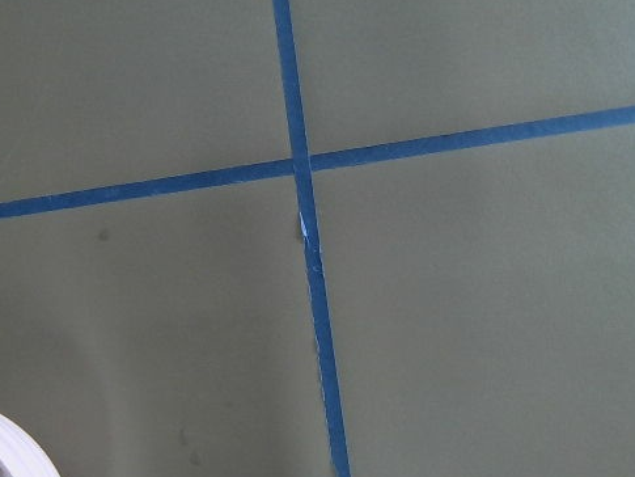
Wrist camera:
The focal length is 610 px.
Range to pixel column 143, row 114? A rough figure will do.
Approximately 38 centimeters
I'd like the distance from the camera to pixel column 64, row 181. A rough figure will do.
Approximately 38 centimeters
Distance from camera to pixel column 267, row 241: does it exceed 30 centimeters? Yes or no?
Yes
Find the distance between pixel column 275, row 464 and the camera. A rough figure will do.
Approximately 36 centimeters
